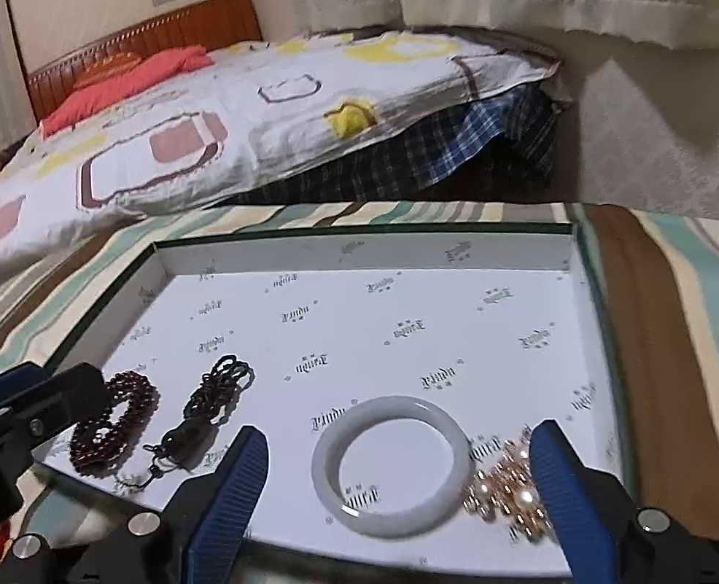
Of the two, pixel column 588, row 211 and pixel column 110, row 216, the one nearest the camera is pixel column 588, row 211.
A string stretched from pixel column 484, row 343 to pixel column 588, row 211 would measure 20.3 centimeters.
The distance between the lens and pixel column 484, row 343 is 23.9 centimeters.
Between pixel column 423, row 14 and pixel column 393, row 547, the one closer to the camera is pixel column 393, row 547.
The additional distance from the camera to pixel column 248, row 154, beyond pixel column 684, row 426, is 49.1 centimeters.
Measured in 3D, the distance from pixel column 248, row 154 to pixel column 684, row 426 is 65.1 centimeters.
